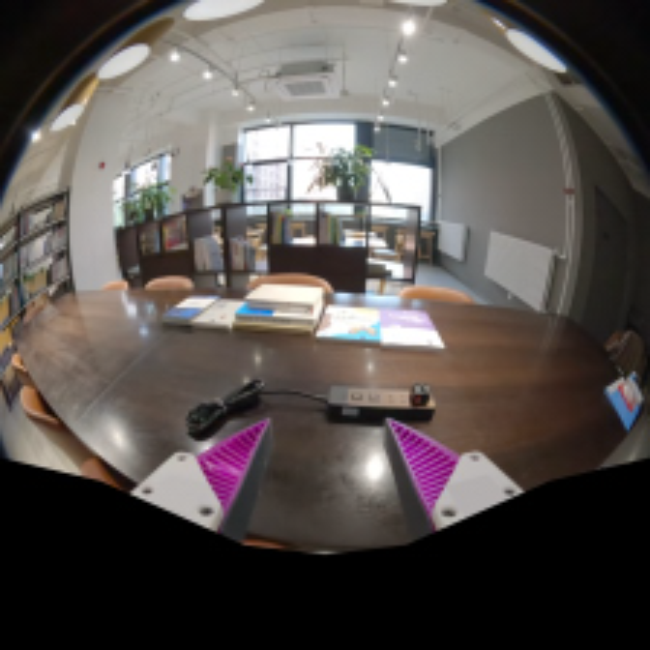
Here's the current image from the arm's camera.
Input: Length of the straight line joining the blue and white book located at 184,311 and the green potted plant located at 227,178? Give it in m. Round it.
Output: Roughly 1.70 m.
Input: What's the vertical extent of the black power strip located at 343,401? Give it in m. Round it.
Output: Roughly 0.05 m.
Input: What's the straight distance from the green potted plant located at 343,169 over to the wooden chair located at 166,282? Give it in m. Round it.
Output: Roughly 1.48 m.
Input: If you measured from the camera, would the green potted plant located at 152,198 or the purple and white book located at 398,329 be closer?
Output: The purple and white book.
